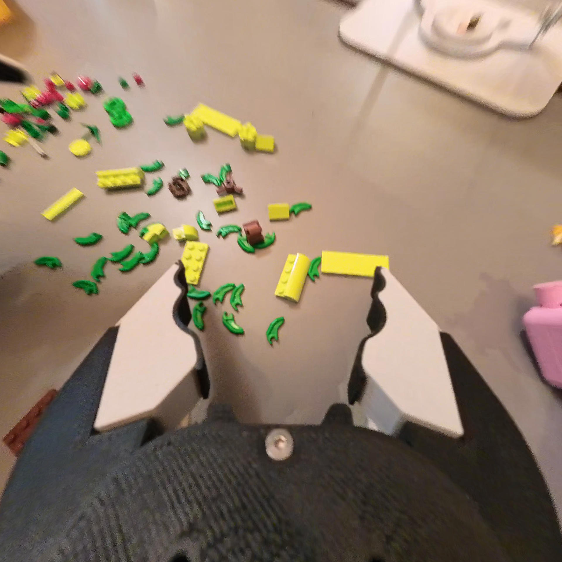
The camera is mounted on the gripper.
- the spot at pixel (51, 307) distance from viewpoint: 0.163 m
- the spot at pixel (386, 428) distance from viewpoint: 0.066 m
- the spot at pixel (58, 334) distance from viewpoint: 0.156 m
